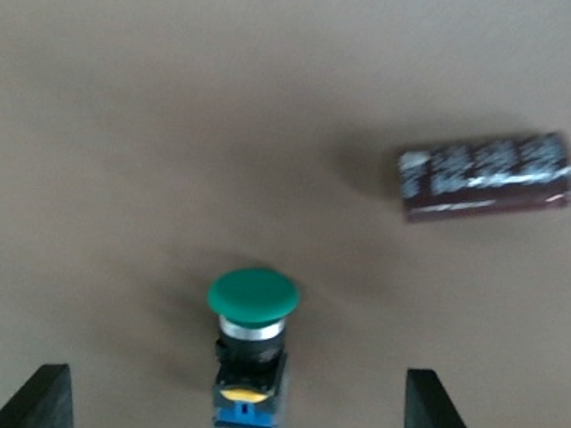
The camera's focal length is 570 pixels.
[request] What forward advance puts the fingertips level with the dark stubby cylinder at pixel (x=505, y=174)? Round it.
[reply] 5 centimetres
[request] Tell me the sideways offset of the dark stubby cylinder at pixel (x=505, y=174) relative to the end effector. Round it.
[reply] 9 centimetres to the right
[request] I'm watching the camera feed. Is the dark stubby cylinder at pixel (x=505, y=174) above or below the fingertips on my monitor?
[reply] above
